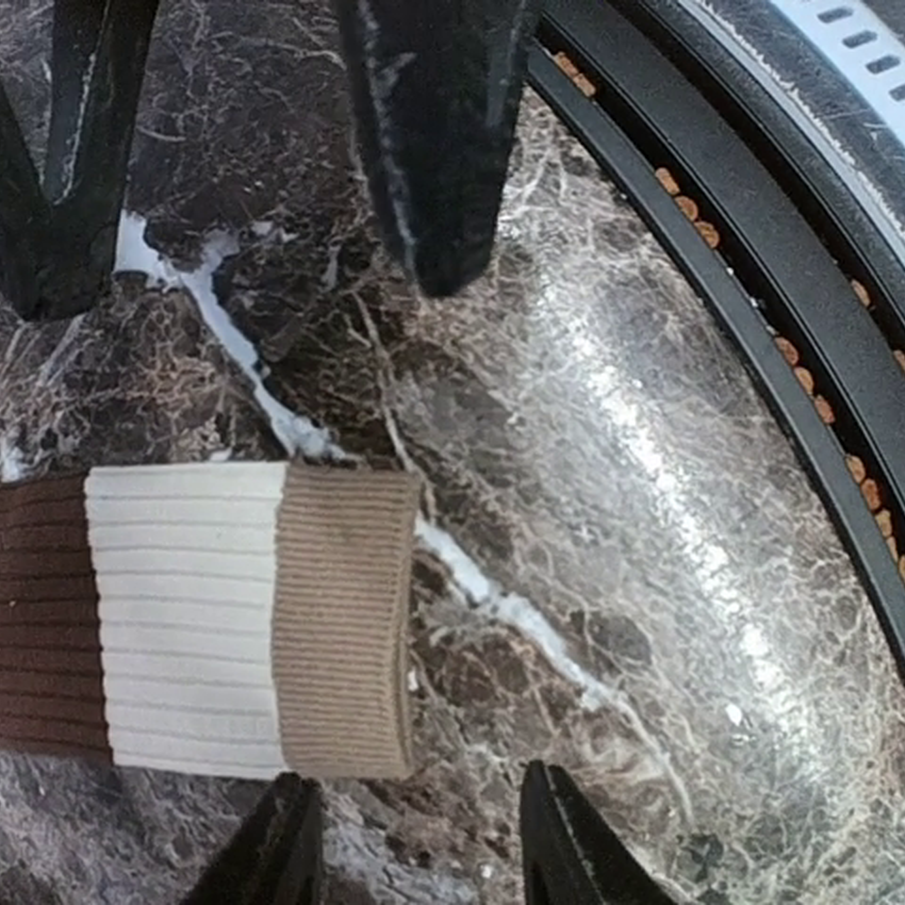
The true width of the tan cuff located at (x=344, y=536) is 2.9 cm.
